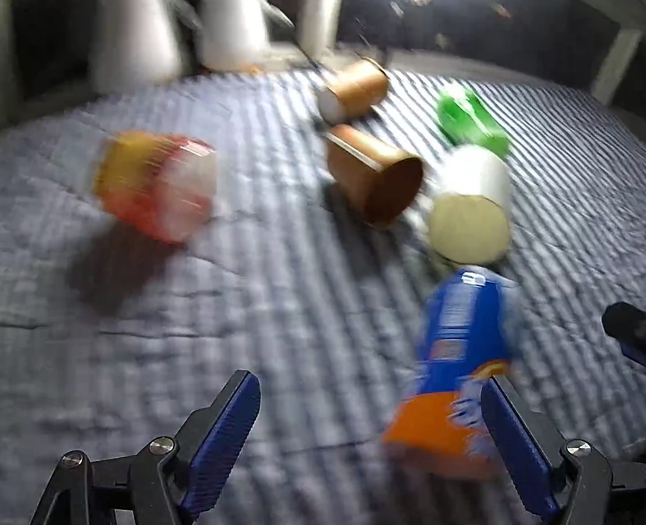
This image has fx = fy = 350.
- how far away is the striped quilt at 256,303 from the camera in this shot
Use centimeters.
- The depth is 25.4 centimeters.
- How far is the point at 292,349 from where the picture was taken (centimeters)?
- About 23.2 centimeters from the camera.
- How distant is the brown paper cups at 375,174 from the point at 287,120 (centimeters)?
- The distance is about 21.8 centimeters.
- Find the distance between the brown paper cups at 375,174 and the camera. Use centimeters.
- Estimated at 26.4 centimeters.
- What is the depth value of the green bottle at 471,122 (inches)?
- Approximately 14.5 inches.
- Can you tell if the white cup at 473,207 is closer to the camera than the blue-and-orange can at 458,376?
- no
